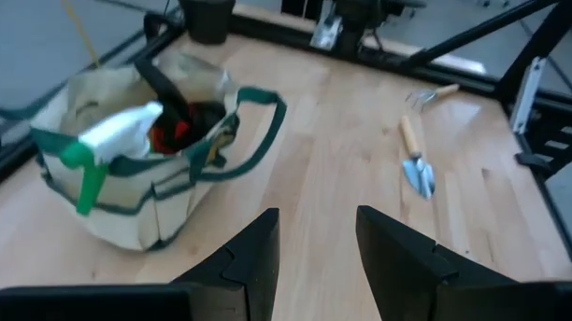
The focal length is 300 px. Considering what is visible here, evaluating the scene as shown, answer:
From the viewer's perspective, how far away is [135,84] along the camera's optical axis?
0.316 m

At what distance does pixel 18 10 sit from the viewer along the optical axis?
92.05 inches

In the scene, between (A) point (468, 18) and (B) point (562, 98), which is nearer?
(B) point (562, 98)

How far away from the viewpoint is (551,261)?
1.276ft

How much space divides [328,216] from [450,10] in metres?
4.200

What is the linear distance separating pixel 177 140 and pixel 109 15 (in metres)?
2.797

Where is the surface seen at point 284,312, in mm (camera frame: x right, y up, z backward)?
(-1, -154, -304)

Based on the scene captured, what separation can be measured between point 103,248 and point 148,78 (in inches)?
7.38

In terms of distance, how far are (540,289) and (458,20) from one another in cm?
422.5

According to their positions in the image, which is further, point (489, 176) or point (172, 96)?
point (489, 176)

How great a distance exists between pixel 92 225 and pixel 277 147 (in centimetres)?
26.5

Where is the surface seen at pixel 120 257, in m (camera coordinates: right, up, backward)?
(-0.177, -0.103, -0.319)

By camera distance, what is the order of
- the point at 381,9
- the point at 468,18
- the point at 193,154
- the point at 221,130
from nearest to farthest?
the point at 193,154 → the point at 221,130 → the point at 381,9 → the point at 468,18

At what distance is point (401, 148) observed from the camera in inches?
19.87

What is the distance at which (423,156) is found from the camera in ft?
1.637

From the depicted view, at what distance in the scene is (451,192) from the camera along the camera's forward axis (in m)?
0.452

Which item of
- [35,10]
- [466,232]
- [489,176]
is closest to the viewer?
[466,232]

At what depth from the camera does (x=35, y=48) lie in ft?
6.698

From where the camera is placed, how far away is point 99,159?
20.1 cm

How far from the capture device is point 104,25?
2.343 meters

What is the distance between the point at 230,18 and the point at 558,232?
27.18 inches

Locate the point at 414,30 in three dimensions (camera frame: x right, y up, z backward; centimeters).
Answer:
(130.5, 132.4, -306.5)
